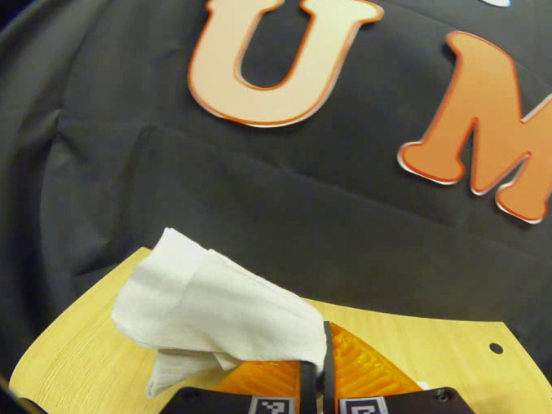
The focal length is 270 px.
Q1. Depth reading at the point at <390, 222>? Report lengths in millimetres. No need to be exact.
A1. 444 millimeters.

Q2. Who is nearer to the camera, the point at <153, 173> or the point at <286, 77>?
A2. The point at <286, 77>.

Q3. In this picture, how far from the camera is the point at <474, 288>? Report lengths in millimetres. No need to be exact.
A3. 478 millimeters.

Q4. Please tell me whether the point at <133, 267> or the point at <531, 166> is farther from the camera.
A4. The point at <133, 267>.

Q5. The point at <474, 288> is how far from the point at <153, 173>? Report lengths in millimetres. No need to be exact.
A5. 811 millimeters.

Q6. Estimate depth: the point at <327, 241>. Report lengths in millimetres. No need to be exact.
A6. 499 millimeters.

